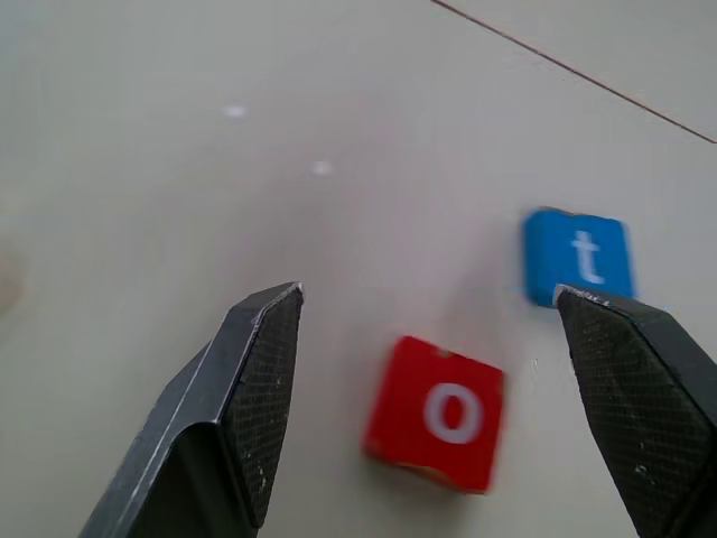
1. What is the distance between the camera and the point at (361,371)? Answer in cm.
10.8
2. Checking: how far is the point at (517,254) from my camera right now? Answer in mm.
137
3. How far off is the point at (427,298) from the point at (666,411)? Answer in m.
0.066
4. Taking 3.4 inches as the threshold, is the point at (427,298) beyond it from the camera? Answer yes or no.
Yes.
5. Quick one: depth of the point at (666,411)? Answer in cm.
6.3
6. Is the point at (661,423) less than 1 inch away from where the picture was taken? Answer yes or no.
No.
